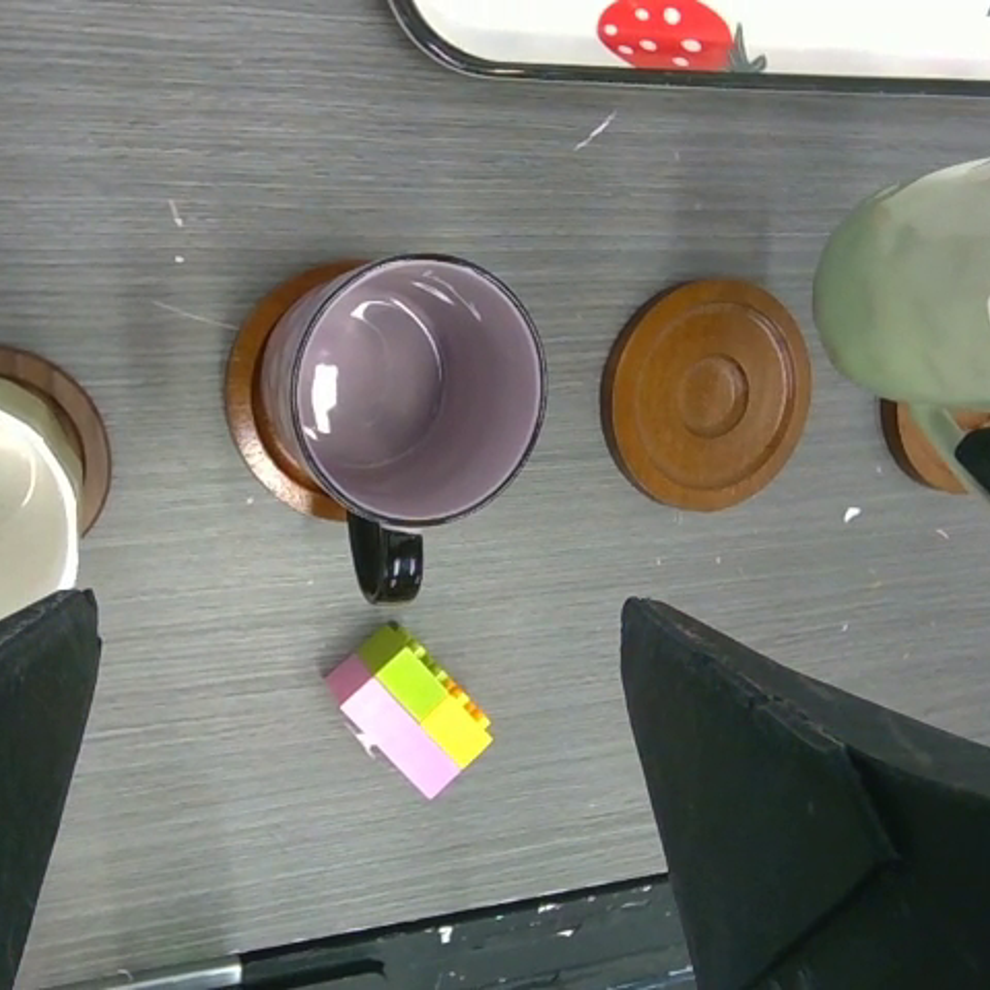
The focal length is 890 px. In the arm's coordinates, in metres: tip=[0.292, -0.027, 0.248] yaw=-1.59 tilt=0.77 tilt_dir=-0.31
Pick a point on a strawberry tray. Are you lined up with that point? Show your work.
Strawberry tray: pixel (883, 46)
Going straight down, the gripper lands at: (211, 465)
Error right in the picture ~ 0.315 m
Error up in the picture ~ 0.193 m
Picture right, in the arm's axes = (cos(yaw), sin(yaw)) = (cos(-1.59), sin(-1.59)) = (-0.019, -1.000)
Picture up, in the arm's axes = (-sin(yaw), cos(yaw)) = (1.000, -0.019)
Move = error right * picture right + error up * picture up = 0.315 * (-0.019, -1.000) + 0.193 * (1.000, -0.019) = (0.187, -0.319) m
New position = tip + move = (0.292, -0.027) + (0.187, -0.319) = (0.479, -0.346) m
Distance to move = sqrt(0.187**2 + (-0.319)**2) = 0.370 m
Lined up (within 0.02 m)? 0.370 >= 0.02, so no
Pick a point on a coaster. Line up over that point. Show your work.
Coaster: pixel (708, 382)
Going straight down, the gripper lands at: (211, 465)
Error right in the picture ~ 0.232 m
Error up in the picture ~ 0.034 m
Picture right, in the arm's axes = (cos(yaw), sin(yaw)) = (cos(-1.59), sin(-1.59)) = (-0.019, -1.000)
Picture up, in the arm's axes = (-sin(yaw), cos(yaw)) = (1.000, -0.019)
Move = error right * picture right + error up * picture up = 0.232 * (-0.019, -1.000) + 0.034 * (1.000, -0.019) = (0.030, -0.233) m
New position = tip + move = (0.292, -0.027) + (0.030, -0.233) = (0.322, -0.260) m
Distance to move = sqrt(0.030**2 + (-0.233)**2) = 0.235 m
Lined up before the move (within 0.02 m)? 0.235 >= 0.02, so no
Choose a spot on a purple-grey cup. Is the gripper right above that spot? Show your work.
Purple-grey cup: pixel (405, 366)
Going straight down, the gripper lands at: (211, 465)
Error right in the picture ~ 0.081 m
Error up in the picture ~ 0.042 m
Picture right, in the arm's axes = (cos(yaw), sin(yaw)) = (cos(-1.59), sin(-1.59)) = (-0.019, -1.000)
Picture up, in the arm's axes = (-sin(yaw), cos(yaw)) = (1.000, -0.019)
Move = error right * picture right + error up * picture up = 0.081 * (-0.019, -1.000) + 0.042 * (1.000, -0.019) = (0.040, -0.082) m
New position = tip + move = (0.292, -0.027) + (0.040, -0.082) = (0.332, -0.109) m
Distance to move = sqrt(0.040**2 + (-0.082)**2) = 0.091 m
Lined up (within 0.02 m)? 0.091 >= 0.02, so no
